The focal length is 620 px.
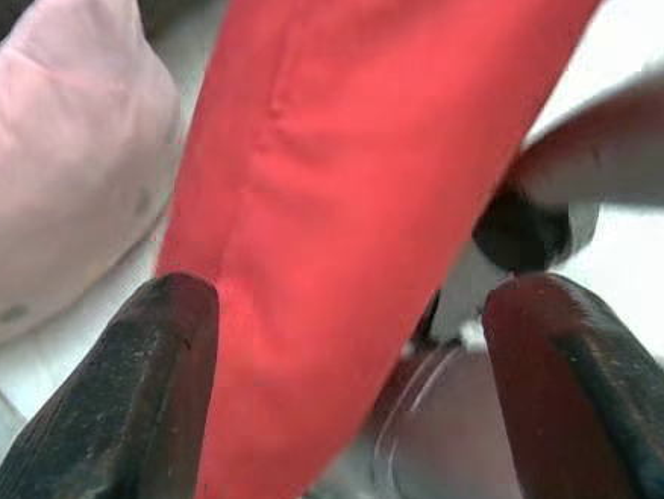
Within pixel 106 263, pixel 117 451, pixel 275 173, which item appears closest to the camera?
pixel 117 451

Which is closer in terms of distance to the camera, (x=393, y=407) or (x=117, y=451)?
(x=117, y=451)

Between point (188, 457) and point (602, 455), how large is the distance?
0.161 feet

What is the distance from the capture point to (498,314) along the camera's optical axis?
10.4 cm

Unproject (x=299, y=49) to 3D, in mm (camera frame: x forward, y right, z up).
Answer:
(147, -8, 47)

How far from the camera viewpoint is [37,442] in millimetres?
59

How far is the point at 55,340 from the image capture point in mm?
735

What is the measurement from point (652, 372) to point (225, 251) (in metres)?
0.109

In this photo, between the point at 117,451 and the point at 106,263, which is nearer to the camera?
the point at 117,451

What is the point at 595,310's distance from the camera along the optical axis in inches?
3.20

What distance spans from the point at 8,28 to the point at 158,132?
0.589ft

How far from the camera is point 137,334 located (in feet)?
0.239

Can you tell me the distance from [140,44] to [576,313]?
620mm

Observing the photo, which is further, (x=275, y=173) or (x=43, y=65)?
(x=43, y=65)

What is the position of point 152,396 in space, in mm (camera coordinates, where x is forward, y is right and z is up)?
(63, -19, -15)

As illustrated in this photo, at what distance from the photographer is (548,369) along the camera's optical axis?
80 millimetres

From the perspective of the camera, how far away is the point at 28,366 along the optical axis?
0.724 metres

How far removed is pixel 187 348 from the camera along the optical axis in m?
0.074

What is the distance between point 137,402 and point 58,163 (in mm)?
562

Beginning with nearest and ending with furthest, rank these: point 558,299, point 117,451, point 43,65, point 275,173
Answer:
point 117,451 → point 558,299 → point 275,173 → point 43,65

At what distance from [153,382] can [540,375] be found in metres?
0.050

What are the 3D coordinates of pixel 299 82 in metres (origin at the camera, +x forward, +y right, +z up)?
(0.149, -0.008, 0.040)

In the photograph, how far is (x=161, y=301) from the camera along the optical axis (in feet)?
0.269
